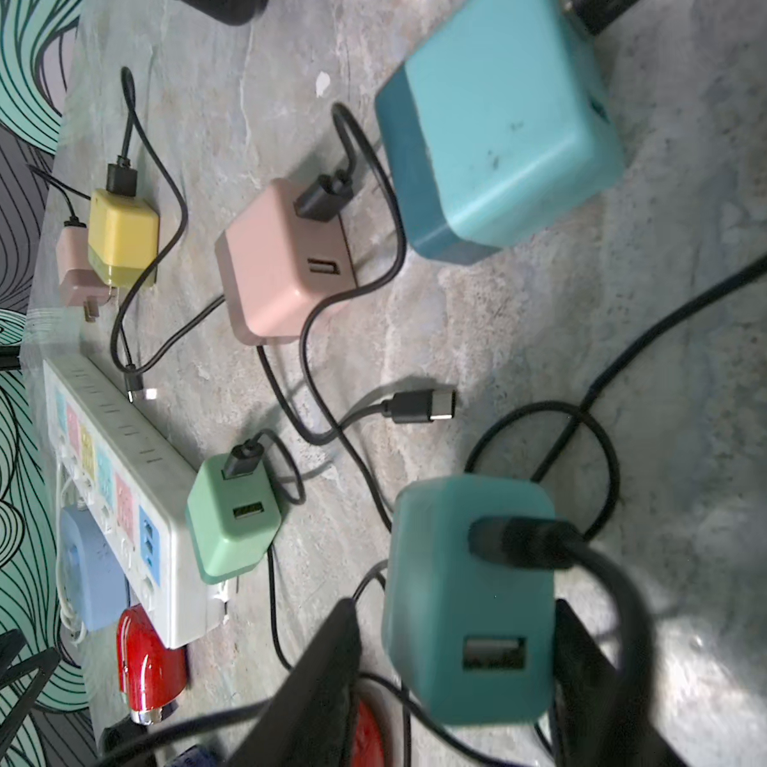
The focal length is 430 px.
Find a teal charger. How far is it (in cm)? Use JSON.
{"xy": [493, 691], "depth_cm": 7.2}
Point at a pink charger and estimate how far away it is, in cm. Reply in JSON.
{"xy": [284, 257], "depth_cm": 13.6}
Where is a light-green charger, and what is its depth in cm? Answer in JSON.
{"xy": [233, 504], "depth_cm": 18.5}
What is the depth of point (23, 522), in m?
0.665
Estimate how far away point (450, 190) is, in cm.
9.0
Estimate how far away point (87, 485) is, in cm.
31.9
